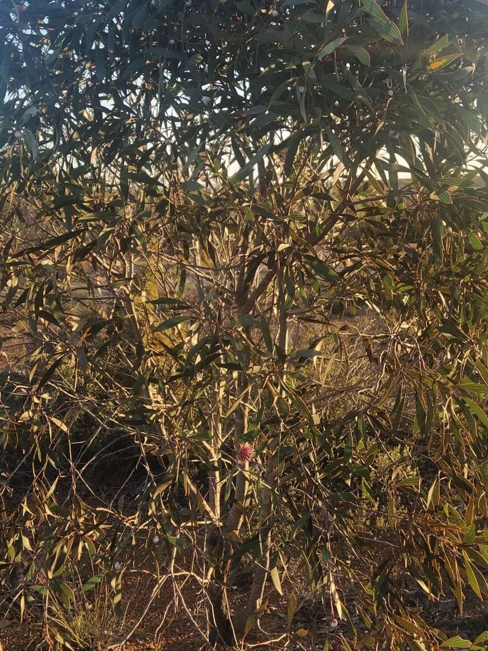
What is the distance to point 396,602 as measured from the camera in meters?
2.28

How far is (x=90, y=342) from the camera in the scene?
2.92m

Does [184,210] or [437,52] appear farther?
[184,210]

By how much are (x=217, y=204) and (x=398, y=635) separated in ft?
4.70

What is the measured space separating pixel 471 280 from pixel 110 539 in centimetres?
207

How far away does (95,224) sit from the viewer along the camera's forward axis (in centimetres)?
212

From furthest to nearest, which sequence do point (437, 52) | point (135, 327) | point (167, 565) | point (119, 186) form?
point (167, 565) → point (135, 327) → point (119, 186) → point (437, 52)

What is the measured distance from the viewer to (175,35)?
2004 millimetres

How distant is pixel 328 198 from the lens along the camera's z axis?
205 centimetres

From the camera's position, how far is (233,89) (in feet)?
6.58

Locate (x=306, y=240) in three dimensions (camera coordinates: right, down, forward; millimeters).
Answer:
(191, -264, 2101)

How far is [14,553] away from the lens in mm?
2614

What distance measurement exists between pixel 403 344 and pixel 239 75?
3.20ft

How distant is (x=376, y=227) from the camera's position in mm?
2191

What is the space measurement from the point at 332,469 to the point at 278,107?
55.1 inches

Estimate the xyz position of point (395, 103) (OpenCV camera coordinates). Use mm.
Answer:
(379, -556, 1668)

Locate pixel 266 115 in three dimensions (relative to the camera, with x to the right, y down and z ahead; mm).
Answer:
(57, -527, 1684)

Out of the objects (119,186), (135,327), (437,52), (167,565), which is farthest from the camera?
(167,565)

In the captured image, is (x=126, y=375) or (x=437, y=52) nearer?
(x=437, y=52)

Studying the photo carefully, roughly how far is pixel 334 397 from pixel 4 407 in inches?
44.8

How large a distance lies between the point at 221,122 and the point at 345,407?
7.00ft

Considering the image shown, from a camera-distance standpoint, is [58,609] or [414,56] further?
[58,609]

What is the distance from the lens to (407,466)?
3034mm
